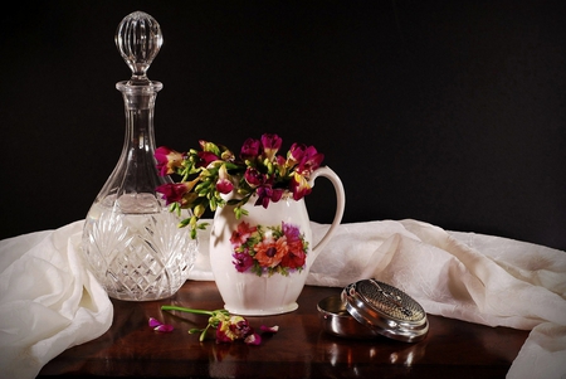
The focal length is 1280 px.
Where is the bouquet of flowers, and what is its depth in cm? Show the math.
Location: (234, 175)
Endpoints: (156, 189), (320, 164)
Apparent span = √((320 - 156)² + (189 - 164)²) = 166 px
Real span ≈ 15.9 cm
Distance = focal length × real span / apparent span = 1280 × 15.9 / 166 = 122.6 cm
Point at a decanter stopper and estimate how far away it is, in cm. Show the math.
Location: (138, 43)
Endpoints: (138, 11), (138, 83)
Apparent span = 83 - 11 = 72 px
Real span ≈ 7.4 cm
Distance = focal length × real span / apparent span = 1280 × 7.4 / 72 = 131.6 cm
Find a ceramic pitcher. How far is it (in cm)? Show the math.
Location: (267, 252)
Endpoints: (224, 306), (335, 174)
Apparent span = √((335 - 224)² + (306 - 174)²) = 172 px
Real span ≈ 16.7 cm
Distance = focal length × real span / apparent span = 1280 × 16.7 / 172 = 124.3 cm
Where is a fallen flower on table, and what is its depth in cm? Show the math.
Location: (225, 326)
Endpoints: (161, 309), (274, 333)
Apparent span = √((274 - 161)² + (333 - 309)²) = 116 px
Real span ≈ 10.7 cm
Distance = focal length × real span / apparent span = 1280 × 10.7 / 116 = 118.1 cm
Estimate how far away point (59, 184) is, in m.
1.693
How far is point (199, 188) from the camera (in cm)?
123.4
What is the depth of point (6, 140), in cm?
168.2
